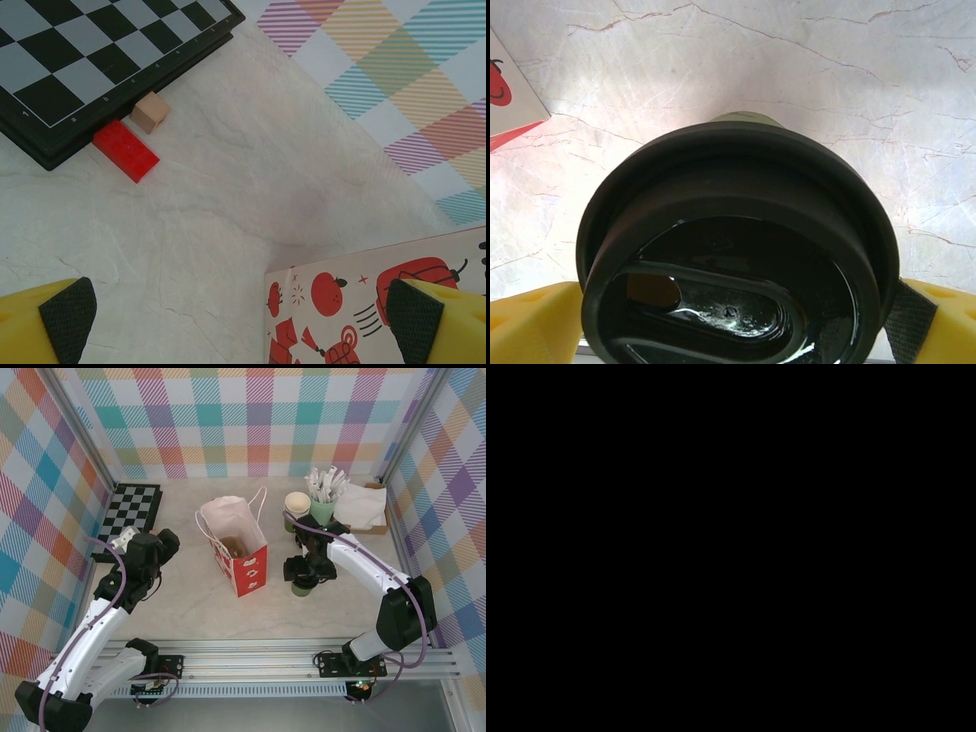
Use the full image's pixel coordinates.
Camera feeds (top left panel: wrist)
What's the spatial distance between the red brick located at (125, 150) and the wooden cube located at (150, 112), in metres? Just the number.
0.052
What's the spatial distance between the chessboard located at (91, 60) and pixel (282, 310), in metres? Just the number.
0.324
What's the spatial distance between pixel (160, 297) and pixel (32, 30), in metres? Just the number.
0.285
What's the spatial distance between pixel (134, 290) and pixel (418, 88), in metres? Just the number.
0.528
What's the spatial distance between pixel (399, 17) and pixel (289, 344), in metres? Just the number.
0.473
